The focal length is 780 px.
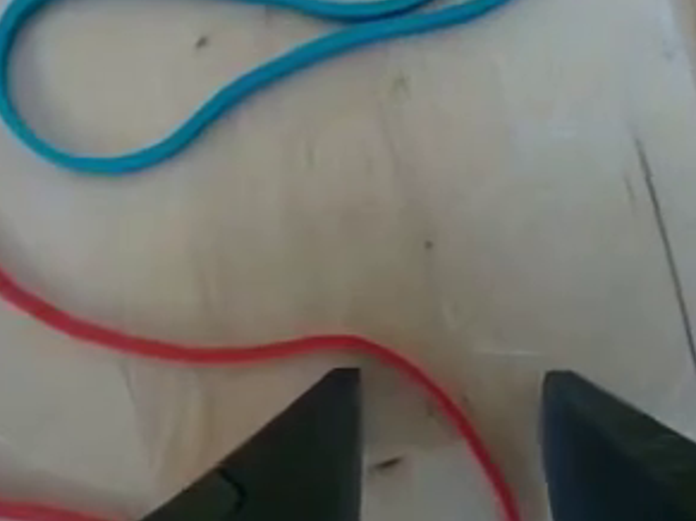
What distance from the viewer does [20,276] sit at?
117 mm

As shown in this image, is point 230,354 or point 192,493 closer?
point 192,493

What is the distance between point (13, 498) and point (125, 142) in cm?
5.7

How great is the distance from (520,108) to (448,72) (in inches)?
0.46

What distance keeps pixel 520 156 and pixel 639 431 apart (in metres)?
0.046

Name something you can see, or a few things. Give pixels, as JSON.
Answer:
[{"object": "blue band", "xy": [304, 37]}]

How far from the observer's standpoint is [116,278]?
0.116m

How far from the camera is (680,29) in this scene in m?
0.111

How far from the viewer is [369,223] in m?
0.115

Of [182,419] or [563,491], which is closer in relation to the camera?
[563,491]

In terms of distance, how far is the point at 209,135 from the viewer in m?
0.114

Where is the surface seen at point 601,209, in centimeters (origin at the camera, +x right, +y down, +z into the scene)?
(3.8, -0.8, 11.4)

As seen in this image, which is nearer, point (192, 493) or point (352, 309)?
point (192, 493)

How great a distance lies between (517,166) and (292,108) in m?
0.034

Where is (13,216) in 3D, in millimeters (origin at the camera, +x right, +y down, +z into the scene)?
(-49, -6, 116)

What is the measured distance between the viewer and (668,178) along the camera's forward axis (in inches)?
4.45

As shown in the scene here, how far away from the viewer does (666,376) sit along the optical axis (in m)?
0.115

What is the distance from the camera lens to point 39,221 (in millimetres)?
116
